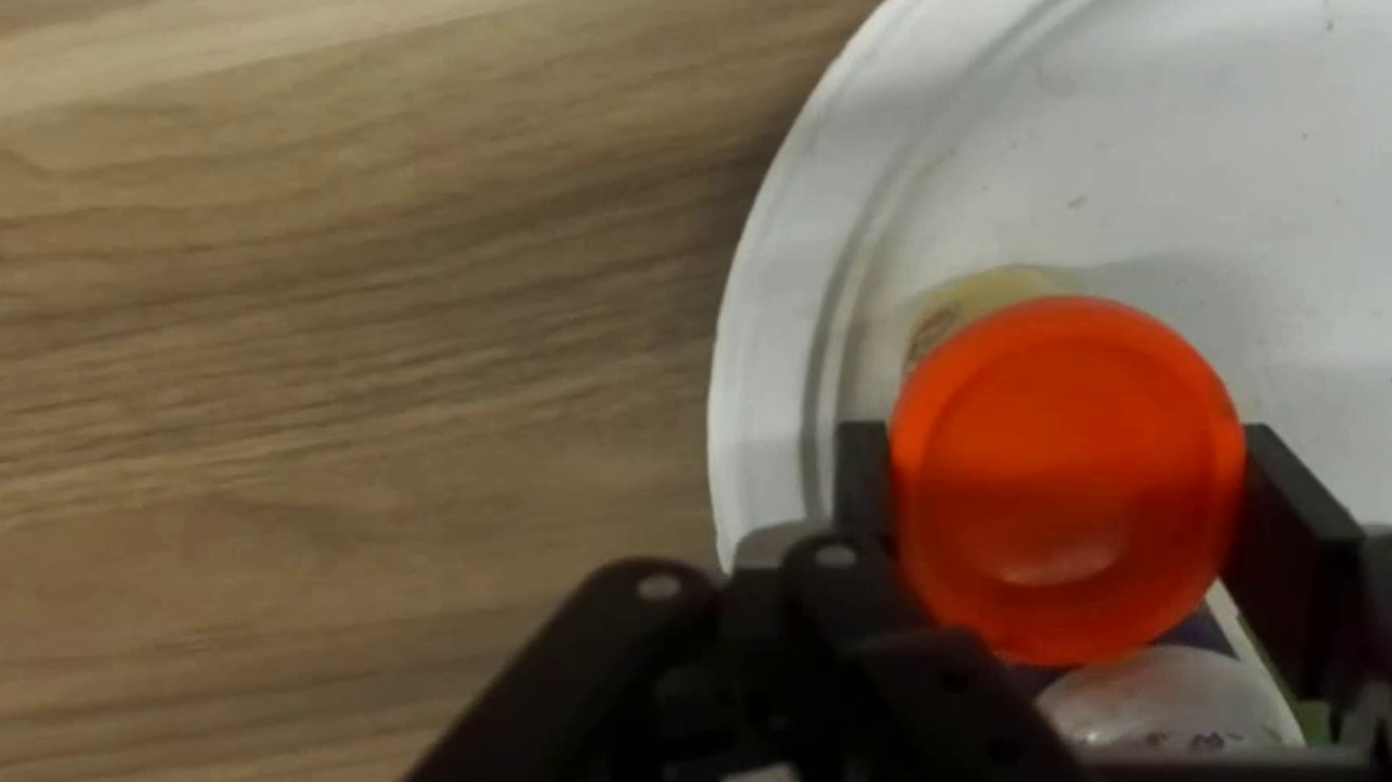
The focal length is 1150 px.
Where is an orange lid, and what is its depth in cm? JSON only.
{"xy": [1068, 449], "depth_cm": 15.7}
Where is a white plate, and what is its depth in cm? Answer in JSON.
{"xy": [1369, 66], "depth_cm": 19.5}
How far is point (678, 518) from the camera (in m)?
0.226
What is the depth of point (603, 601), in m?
0.115
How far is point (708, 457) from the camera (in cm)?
20.0
